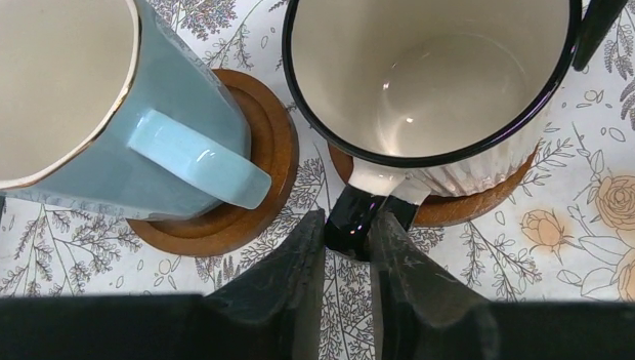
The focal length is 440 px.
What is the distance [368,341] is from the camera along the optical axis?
0.215 meters

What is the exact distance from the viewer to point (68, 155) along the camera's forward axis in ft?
0.454

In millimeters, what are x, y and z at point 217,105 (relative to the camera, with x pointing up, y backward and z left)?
(32, -194, 43)

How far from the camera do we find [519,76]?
17.6 cm

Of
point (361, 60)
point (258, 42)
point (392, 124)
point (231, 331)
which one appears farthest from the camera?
point (258, 42)

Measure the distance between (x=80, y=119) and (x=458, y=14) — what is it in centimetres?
17.1

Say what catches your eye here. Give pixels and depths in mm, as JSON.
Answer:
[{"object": "white mug", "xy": [435, 49], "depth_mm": 195}, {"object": "coaster", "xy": [471, 205], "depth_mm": 206}]

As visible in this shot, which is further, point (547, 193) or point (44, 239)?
point (44, 239)

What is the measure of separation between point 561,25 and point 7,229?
1.082 ft

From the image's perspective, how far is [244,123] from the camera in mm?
227

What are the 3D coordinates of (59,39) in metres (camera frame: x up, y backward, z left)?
(0.056, -0.183, 0.102)

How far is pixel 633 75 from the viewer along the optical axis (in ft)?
0.676

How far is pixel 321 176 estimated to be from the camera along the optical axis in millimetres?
243

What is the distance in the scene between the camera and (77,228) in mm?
283

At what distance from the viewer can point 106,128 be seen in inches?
5.46

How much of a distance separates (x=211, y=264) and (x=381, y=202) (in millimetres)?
143

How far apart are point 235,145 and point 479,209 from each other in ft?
0.395

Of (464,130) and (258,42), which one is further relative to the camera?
(258,42)
